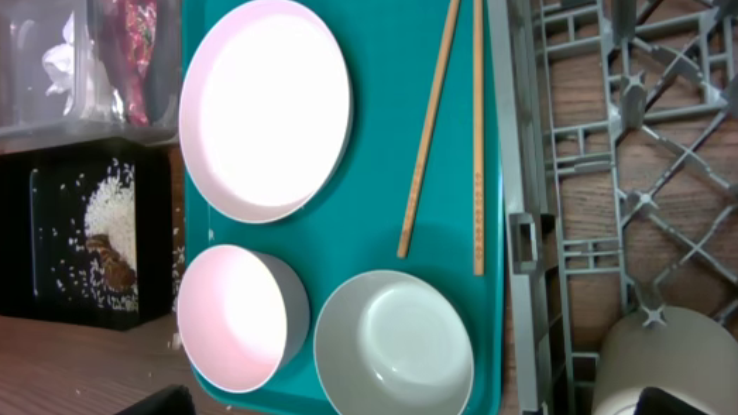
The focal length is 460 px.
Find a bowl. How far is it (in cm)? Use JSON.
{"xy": [392, 345], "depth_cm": 35.3}
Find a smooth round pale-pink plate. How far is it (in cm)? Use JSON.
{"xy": [267, 103], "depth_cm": 39.6}
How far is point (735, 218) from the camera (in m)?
0.26
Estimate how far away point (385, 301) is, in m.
0.35
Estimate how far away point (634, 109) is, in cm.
23.5
